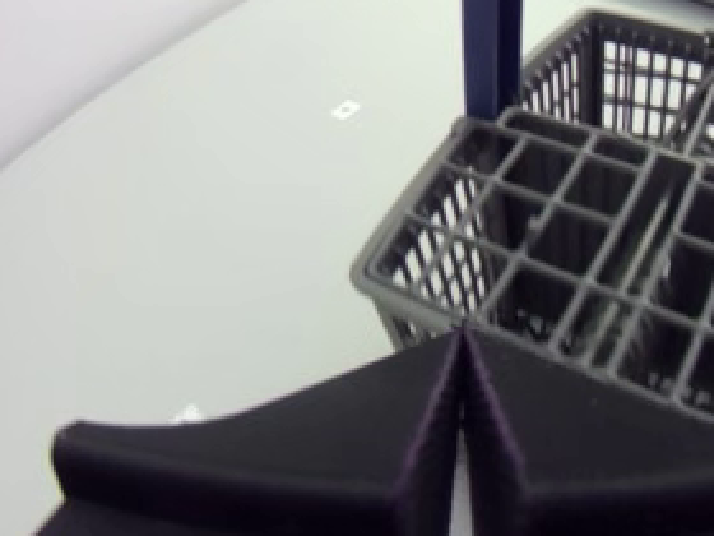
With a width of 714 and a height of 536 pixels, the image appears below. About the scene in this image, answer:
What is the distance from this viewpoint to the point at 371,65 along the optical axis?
42.2cm

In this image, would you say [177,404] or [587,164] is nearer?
[587,164]

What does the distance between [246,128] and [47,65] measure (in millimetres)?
253

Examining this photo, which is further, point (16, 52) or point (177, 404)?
point (16, 52)

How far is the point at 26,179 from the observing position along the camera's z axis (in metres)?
0.452

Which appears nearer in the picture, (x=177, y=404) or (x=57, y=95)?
(x=177, y=404)

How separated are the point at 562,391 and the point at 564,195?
9.3 centimetres

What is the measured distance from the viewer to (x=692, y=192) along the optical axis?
0.131 metres

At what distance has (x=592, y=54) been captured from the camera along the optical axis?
20.5 centimetres

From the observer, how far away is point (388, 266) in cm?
14.7

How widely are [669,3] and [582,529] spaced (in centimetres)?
49.1

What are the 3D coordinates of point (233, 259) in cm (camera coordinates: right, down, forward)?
(-7.1, -0.4, 32.8)

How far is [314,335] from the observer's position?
28.0cm

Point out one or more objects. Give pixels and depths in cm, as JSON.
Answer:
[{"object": "blue handle", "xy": [511, 8], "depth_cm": 13.6}]

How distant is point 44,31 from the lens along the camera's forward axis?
0.462 metres

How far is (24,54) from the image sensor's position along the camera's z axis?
1.504 ft

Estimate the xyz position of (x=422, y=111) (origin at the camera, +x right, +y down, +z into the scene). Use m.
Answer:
(0.042, -0.104, 0.372)

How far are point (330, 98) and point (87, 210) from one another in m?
0.199
